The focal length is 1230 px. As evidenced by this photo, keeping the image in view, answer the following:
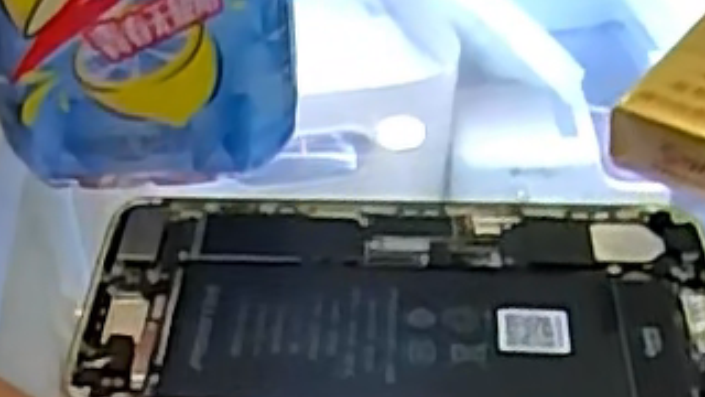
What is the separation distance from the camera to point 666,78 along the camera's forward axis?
1.138 ft

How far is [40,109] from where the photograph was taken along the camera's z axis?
0.33 meters

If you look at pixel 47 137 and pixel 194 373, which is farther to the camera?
pixel 47 137

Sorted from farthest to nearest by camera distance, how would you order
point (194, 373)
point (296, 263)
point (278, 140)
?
point (278, 140), point (296, 263), point (194, 373)

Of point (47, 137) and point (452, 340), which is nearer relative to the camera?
point (452, 340)

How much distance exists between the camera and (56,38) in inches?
12.49

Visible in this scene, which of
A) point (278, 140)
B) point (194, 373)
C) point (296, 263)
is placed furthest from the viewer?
point (278, 140)

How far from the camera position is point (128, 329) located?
308 mm

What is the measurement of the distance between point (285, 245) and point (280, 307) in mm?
24

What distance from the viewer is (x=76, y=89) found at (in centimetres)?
32.8

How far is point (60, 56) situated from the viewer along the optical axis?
1.048 feet

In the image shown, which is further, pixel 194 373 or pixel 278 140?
pixel 278 140

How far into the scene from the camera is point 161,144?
34.0 centimetres

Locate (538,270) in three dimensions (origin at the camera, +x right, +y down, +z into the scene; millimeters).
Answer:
(47, 18, 319)

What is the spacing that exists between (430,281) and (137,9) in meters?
0.10

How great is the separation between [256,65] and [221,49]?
1.4 cm

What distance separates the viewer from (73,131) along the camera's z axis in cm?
33.7

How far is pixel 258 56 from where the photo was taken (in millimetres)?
330

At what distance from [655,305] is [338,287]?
0.253 ft

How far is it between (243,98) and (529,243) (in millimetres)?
85

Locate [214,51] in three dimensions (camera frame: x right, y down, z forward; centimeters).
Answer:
(-3.6, -3.9, 32.1)

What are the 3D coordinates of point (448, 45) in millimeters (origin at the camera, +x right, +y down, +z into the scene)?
(57, -91, 735)

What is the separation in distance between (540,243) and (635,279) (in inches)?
1.01
